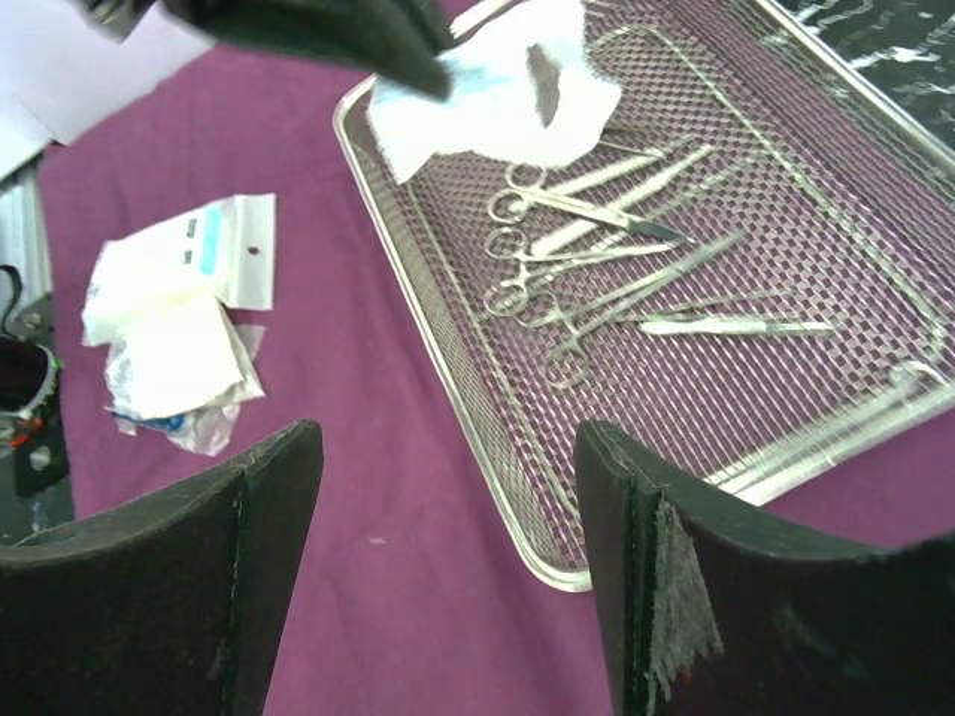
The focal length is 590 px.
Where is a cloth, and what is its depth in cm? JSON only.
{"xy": [420, 615], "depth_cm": 33.4}
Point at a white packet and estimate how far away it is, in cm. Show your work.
Pixel: (496, 115)
Edge pixels: (464, 43), (524, 163)
Apparent size = sqrt((524 - 464)**2 + (163 - 43)**2) = 134 px
Real size ~ 4.0 cm
Depth = focal length * real size / apparent size = 590 * 4.0 / 134 = 17.6 cm
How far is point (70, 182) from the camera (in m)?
0.616
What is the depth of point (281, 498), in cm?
11.7
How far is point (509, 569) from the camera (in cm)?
32.4
